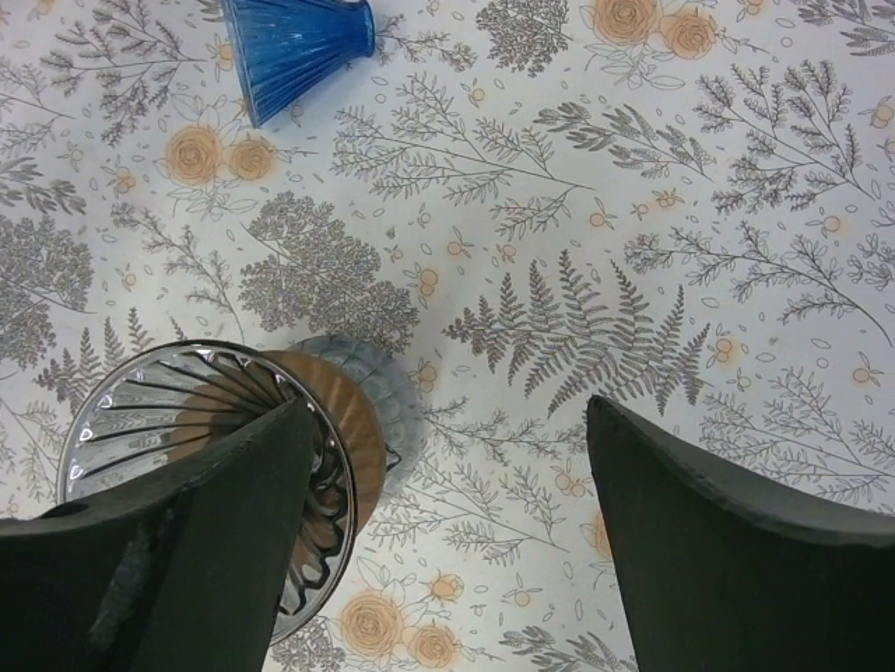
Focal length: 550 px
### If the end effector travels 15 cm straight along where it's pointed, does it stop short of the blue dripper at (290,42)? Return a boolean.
true

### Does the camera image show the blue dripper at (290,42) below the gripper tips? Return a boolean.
false

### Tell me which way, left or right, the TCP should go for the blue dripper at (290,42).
left

